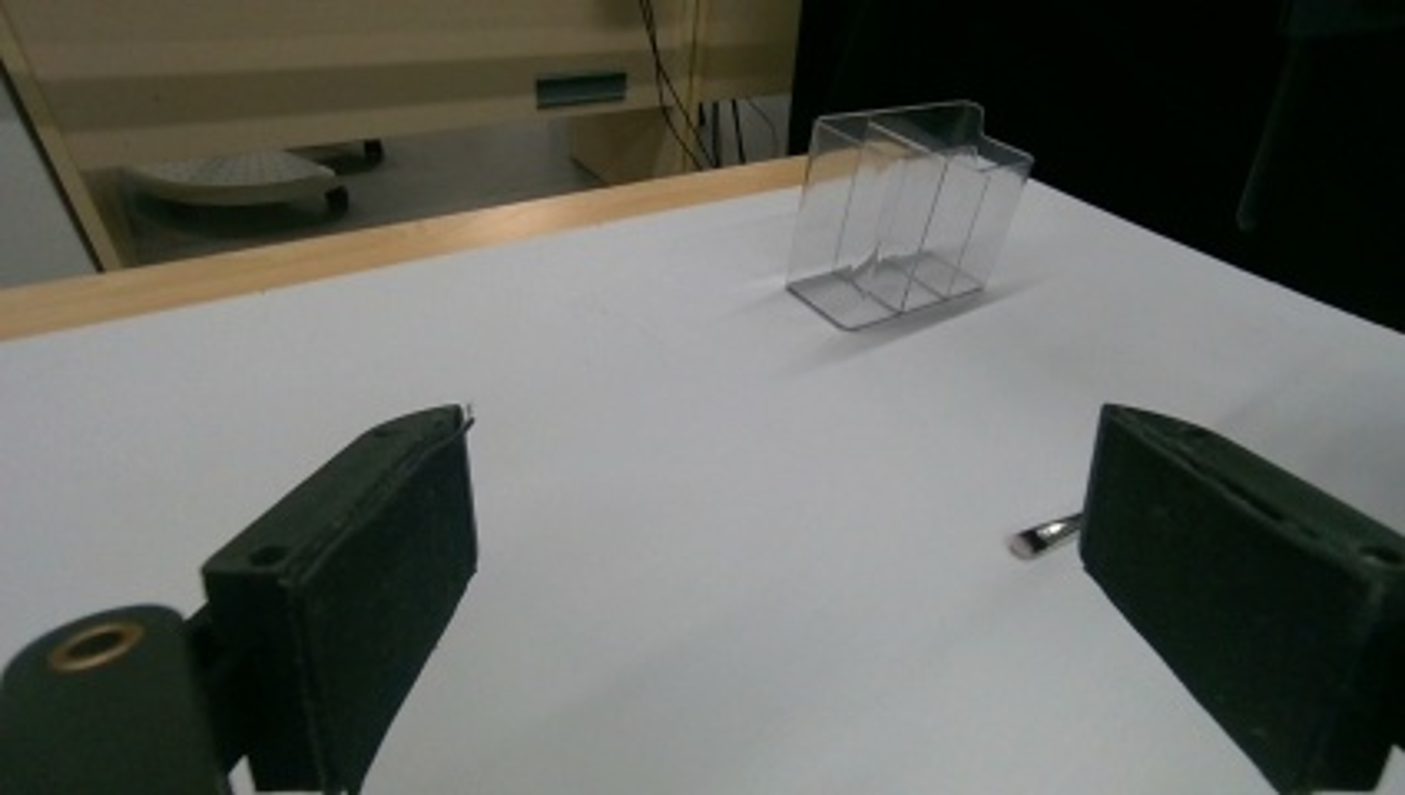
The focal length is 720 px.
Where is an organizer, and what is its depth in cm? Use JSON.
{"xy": [902, 213], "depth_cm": 36.7}
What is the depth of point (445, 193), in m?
1.910
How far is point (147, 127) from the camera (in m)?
1.153
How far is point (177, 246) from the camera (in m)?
1.599
